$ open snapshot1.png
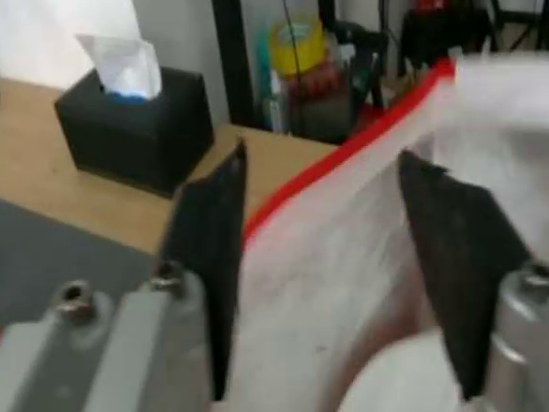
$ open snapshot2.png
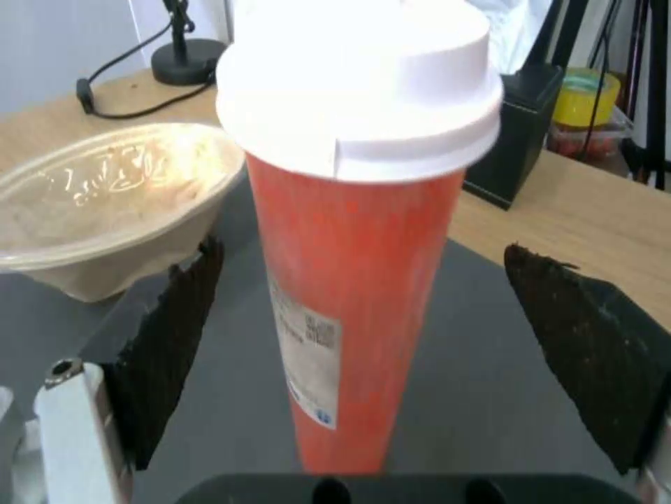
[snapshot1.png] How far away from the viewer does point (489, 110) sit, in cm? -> 18.9
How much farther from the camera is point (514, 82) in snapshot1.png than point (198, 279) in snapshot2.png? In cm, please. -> 8.3
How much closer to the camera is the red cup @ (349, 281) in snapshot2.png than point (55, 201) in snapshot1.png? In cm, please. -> 60.2
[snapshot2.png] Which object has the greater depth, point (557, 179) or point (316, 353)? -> point (557, 179)
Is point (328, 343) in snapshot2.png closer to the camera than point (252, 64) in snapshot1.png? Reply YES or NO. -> YES
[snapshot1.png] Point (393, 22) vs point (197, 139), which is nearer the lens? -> point (197, 139)
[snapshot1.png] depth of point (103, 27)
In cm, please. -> 80.1
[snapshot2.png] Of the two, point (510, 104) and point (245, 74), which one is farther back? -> point (510, 104)
